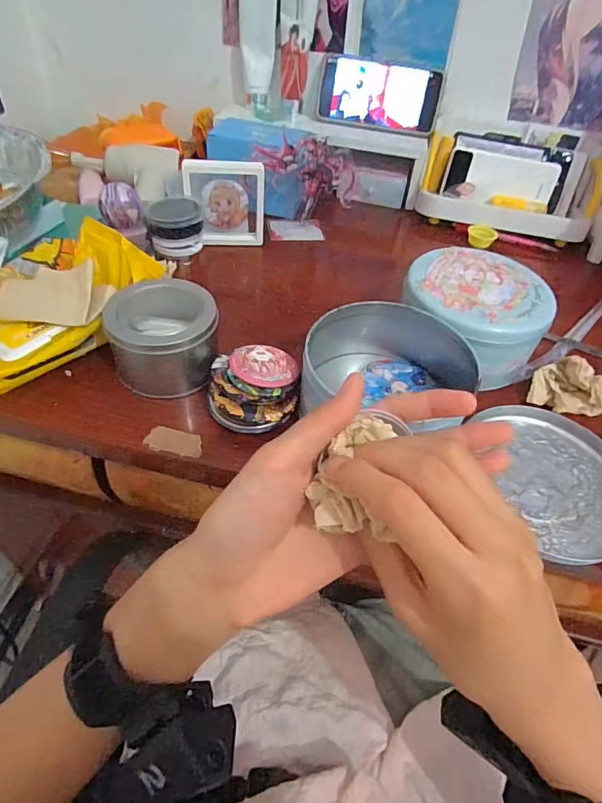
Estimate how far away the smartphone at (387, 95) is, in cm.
63.0
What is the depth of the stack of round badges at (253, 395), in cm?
36.5
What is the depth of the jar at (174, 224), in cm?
50.1
